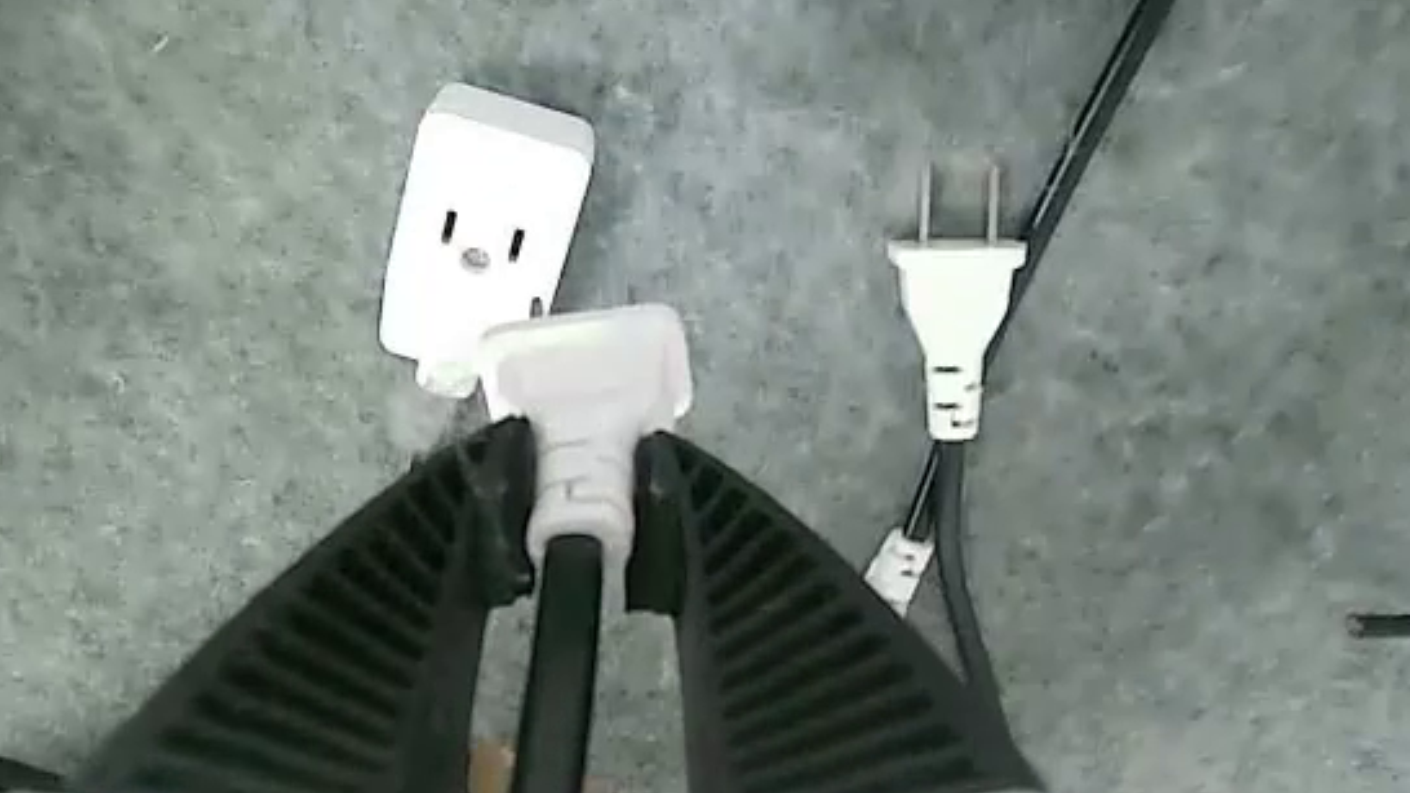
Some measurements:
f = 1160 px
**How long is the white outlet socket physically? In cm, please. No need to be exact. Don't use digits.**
six centimetres

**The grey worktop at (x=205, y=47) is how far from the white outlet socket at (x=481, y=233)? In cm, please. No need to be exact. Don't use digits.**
six centimetres

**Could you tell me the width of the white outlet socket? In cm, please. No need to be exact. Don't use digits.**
three centimetres

